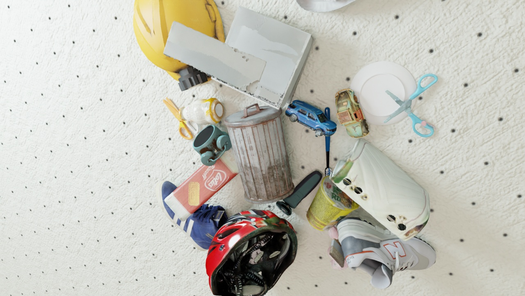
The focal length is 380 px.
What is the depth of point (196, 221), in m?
0.967
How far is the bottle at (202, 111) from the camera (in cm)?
92.2
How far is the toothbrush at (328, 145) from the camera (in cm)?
85.6
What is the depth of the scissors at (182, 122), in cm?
97.5
